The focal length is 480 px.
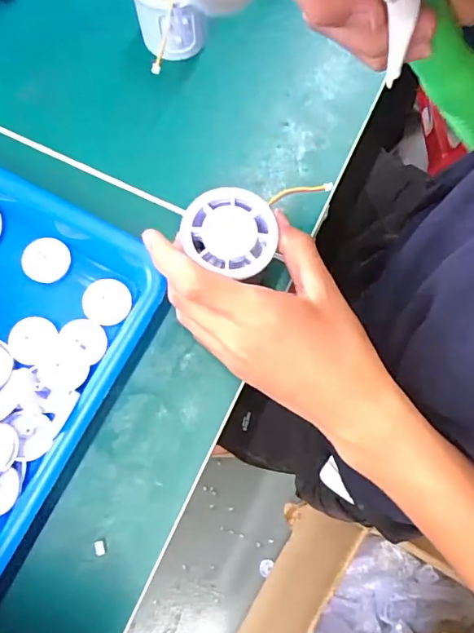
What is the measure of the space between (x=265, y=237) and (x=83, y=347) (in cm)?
13.8

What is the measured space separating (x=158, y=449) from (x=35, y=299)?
0.429 feet

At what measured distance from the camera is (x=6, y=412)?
301 mm

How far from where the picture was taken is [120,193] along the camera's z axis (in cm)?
34.8

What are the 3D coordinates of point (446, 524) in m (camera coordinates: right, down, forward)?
(0.122, 0.121, 0.282)

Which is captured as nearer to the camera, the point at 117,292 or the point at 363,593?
the point at 117,292

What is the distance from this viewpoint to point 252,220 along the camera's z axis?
28.8cm

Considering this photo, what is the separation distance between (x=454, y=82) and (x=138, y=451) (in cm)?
28.3

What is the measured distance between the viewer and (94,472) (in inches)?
12.10

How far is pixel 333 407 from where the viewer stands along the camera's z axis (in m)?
0.274

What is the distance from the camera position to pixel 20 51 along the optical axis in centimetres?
38.3

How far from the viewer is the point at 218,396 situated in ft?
1.049

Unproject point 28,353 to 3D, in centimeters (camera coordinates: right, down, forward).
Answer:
(-13.6, 2.4, 31.4)

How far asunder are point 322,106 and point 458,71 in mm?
132

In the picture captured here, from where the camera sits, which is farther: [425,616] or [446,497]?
[425,616]

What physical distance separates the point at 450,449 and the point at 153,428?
184 mm

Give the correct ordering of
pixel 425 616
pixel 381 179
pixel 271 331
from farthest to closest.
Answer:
1. pixel 425 616
2. pixel 381 179
3. pixel 271 331

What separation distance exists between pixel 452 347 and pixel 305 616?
0.533m

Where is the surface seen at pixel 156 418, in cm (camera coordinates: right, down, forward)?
(-5.3, 6.7, 31.6)

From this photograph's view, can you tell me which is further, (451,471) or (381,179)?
(381,179)

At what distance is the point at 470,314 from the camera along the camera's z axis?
0.260 meters

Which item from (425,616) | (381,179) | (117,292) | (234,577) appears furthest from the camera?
(234,577)

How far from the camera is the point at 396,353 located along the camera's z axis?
1.106 feet
